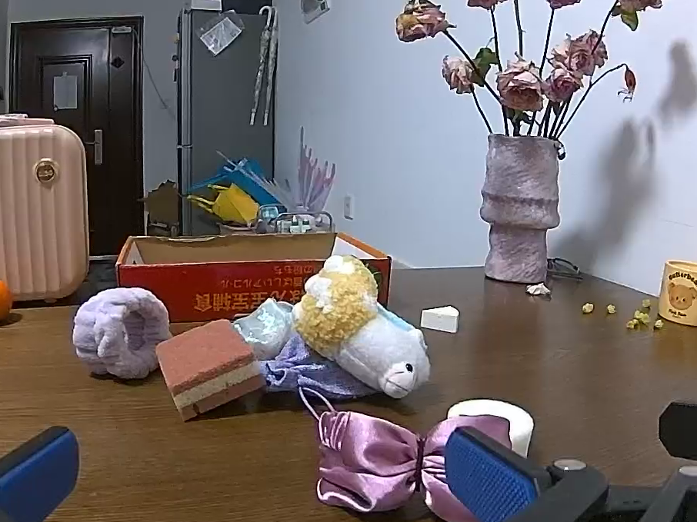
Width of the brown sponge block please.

2.7 in

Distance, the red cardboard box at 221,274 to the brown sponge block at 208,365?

9.6 in

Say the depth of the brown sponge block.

16.7 in

